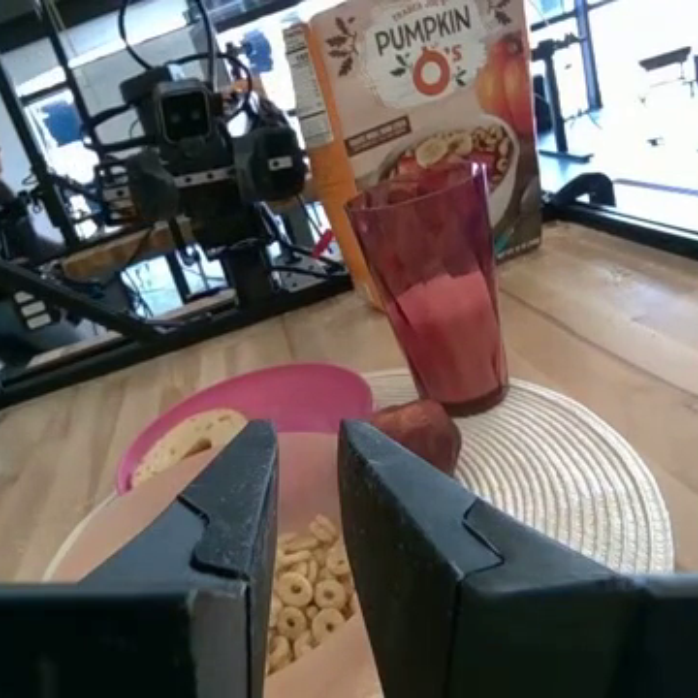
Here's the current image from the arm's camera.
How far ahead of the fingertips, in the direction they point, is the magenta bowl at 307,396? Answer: 37.5 cm
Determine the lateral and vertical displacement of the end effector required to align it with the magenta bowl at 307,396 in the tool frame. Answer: 1.5 cm to the right / 16.4 cm down
